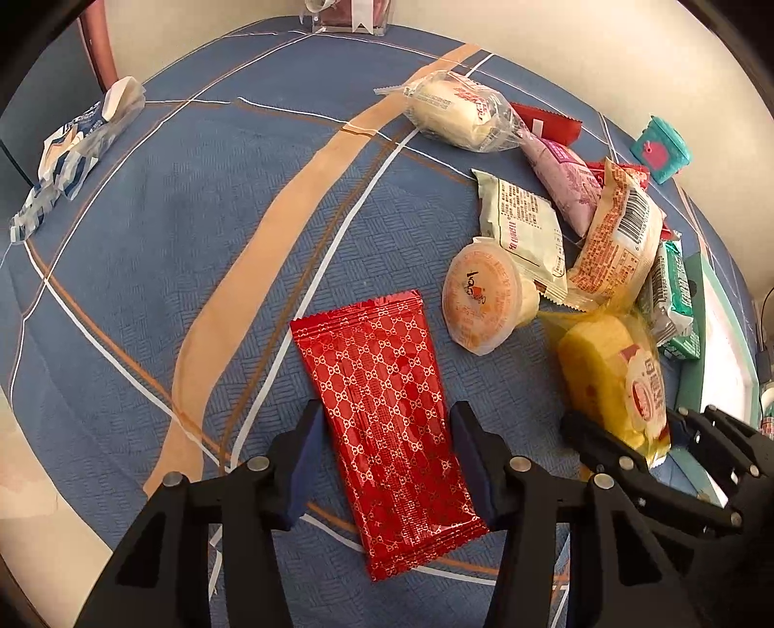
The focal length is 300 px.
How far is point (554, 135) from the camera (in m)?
0.165
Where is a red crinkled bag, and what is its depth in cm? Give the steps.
Pixel: (369, 356)
Edges: (336, 450), (445, 418)
Apparent size = √((445 − 336)² + (450 − 418)²) = 114 px
Real size ≈ 4.3 cm
Distance from the camera = focal length × real size ÷ apparent size = 300 × 4.3 ÷ 114 = 11.3 cm
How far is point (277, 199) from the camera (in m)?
0.143
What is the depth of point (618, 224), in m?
0.116
